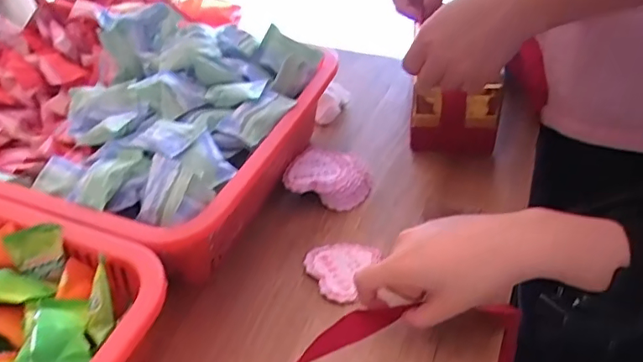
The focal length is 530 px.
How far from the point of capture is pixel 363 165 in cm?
53.9

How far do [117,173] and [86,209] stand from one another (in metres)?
0.036

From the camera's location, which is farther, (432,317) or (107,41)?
(107,41)

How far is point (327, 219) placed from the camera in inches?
19.98

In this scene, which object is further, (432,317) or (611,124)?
(611,124)

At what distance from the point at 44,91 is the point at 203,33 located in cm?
19.6

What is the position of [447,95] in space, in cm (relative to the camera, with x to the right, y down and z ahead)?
(12.3, -8.3, 51.6)

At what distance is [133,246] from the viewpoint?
0.366 m

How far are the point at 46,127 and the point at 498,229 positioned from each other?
470 mm

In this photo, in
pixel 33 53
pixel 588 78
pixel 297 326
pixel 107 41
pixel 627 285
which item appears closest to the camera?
pixel 627 285

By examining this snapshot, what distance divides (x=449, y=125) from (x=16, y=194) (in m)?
0.400

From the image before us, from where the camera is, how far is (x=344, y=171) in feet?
1.734

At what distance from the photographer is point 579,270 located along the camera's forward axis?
353mm

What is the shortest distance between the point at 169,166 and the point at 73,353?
0.154 meters

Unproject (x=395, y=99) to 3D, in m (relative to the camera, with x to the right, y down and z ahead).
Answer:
(0.088, -0.097, 0.632)

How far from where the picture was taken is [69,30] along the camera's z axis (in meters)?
0.606

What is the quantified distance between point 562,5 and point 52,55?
511 mm

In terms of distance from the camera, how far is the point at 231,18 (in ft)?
6.228

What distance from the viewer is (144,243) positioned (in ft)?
1.211

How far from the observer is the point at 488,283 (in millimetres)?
365

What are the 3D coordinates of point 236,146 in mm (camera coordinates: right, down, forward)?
(-74, -30, 462)

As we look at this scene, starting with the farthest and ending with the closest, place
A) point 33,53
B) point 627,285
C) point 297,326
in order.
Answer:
1. point 33,53
2. point 297,326
3. point 627,285

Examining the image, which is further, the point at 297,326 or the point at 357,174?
the point at 357,174
